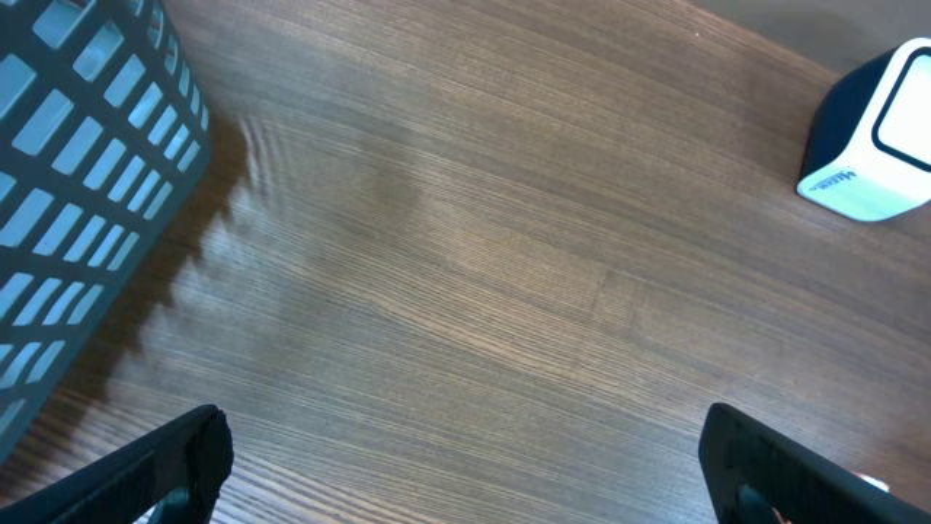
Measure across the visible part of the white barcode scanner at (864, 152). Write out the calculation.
Physical size ≈ 13.1 cm
Opposite edges: (864, 66), (864, 220)
Size in the image = 220 − 66 = 154 px
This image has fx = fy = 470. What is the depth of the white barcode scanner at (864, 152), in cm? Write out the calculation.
Depth = focal length × physical size ÷ size in the image = 470 × 13.1 ÷ 154 = 40.0 cm
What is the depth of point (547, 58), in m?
0.410
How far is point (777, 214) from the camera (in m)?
0.419
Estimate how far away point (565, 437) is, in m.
0.355
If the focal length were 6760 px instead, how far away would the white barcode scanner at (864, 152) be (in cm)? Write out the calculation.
Depth = focal length × physical size ÷ size in the image = 6760 × 13.1 ÷ 154 = 575.0 cm
